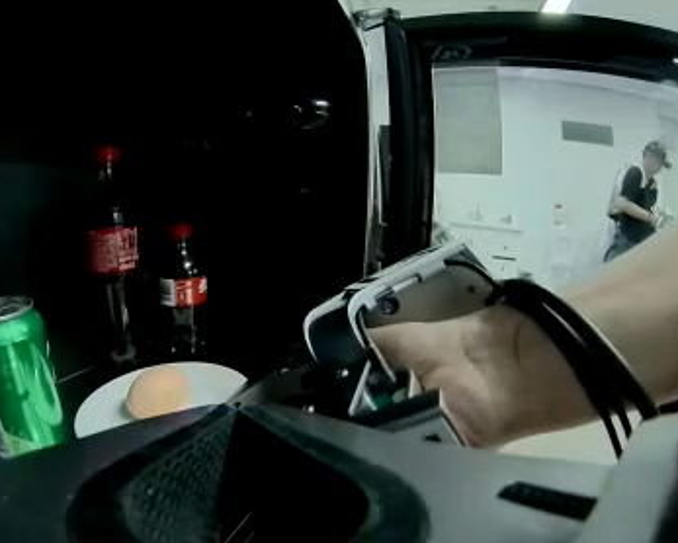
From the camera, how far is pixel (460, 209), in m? 4.0 meters
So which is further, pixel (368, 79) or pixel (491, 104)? pixel (491, 104)
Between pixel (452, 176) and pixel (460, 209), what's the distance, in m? 0.4 meters
